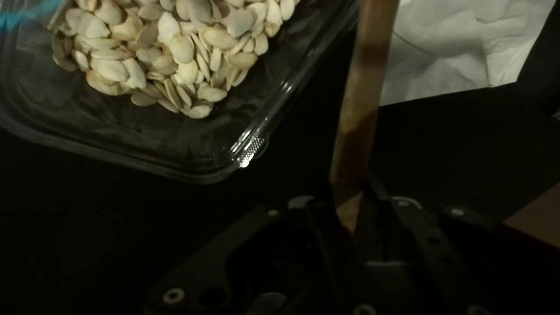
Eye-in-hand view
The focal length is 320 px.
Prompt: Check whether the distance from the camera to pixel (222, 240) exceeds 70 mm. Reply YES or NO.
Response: YES.

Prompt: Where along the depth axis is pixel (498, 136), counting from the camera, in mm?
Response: 369 mm.

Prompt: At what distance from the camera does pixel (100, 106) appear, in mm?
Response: 204 mm.

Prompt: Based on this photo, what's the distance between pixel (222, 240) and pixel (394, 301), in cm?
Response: 5.4 cm.

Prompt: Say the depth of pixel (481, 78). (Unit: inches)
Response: 12.0 in.

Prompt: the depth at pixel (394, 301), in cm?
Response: 8.1 cm.

